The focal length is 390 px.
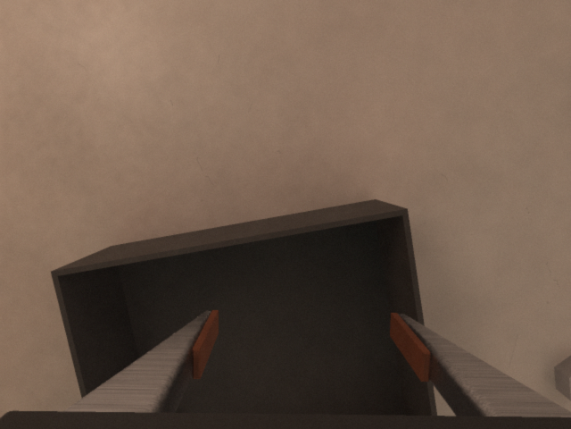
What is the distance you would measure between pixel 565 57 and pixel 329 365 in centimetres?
23.1

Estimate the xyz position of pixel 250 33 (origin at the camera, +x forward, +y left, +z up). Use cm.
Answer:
(22.7, 2.0, 10.5)

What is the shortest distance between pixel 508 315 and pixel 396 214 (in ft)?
0.429

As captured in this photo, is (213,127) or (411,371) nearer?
(411,371)

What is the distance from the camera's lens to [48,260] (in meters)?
0.241

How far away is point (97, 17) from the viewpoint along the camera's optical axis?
8.90 inches

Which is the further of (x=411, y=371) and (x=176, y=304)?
(x=176, y=304)

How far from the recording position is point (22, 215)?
0.782 feet

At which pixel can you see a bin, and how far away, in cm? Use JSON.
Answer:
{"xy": [269, 307], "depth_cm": 24.1}

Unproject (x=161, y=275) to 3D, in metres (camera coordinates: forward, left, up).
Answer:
(0.239, 0.076, -0.037)

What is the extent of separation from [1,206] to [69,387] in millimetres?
121

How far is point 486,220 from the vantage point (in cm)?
23.9

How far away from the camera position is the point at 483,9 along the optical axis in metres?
0.226

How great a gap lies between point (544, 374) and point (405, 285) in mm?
138

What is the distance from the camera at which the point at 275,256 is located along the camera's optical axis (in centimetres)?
23.8

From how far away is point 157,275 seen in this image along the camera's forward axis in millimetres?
239

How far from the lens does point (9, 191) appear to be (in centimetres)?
23.7
